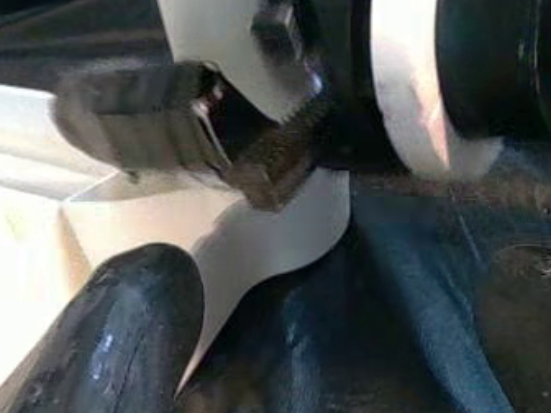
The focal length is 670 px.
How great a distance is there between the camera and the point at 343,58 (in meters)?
0.127

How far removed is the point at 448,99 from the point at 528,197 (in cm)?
11.7

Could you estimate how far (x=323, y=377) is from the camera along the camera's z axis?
0.184 meters

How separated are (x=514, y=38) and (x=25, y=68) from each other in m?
0.279

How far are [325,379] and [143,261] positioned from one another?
0.105m

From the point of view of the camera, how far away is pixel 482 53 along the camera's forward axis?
0.112 m

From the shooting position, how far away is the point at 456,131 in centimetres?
12.4

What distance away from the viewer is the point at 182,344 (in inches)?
3.68

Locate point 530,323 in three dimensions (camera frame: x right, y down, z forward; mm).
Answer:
(33, 15, 85)

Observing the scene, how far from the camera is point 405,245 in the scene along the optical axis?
215mm

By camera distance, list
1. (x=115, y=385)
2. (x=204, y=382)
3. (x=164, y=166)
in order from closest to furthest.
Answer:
(x=115, y=385) < (x=164, y=166) < (x=204, y=382)

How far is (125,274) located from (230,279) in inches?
4.22

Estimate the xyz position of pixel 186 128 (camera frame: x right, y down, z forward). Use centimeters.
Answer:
(-1.8, -1.5, 13.3)

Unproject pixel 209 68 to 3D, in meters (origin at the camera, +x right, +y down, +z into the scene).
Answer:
(-0.013, -0.028, 0.134)

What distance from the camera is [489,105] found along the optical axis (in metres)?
0.116

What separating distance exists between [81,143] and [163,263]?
2.83 inches

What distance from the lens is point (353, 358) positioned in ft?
0.613

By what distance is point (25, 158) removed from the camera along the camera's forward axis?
0.822 feet

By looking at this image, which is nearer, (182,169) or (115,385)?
(115,385)

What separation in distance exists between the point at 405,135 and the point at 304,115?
23 millimetres

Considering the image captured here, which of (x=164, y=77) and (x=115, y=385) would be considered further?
(x=164, y=77)

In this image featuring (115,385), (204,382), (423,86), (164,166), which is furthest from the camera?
(204,382)

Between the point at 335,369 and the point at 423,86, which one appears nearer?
the point at 423,86
